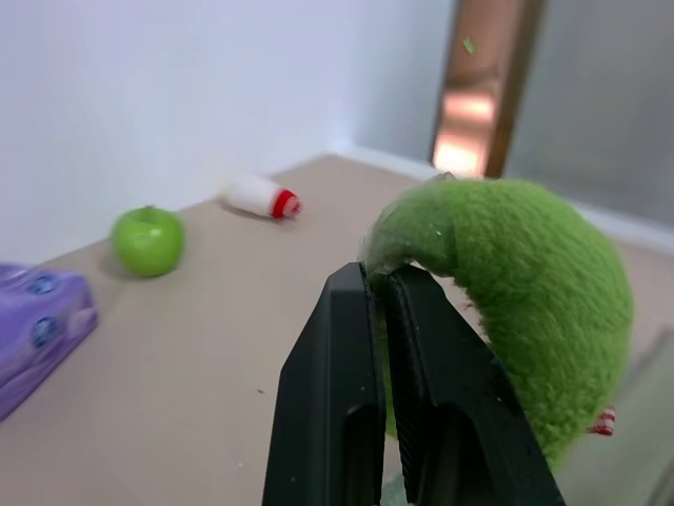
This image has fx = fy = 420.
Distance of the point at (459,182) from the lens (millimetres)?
87
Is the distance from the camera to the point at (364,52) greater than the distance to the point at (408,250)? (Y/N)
Y.
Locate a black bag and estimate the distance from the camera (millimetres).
Not in the image.
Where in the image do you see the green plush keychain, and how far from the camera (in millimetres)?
(515,295), 76 millimeters
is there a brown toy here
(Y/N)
N.
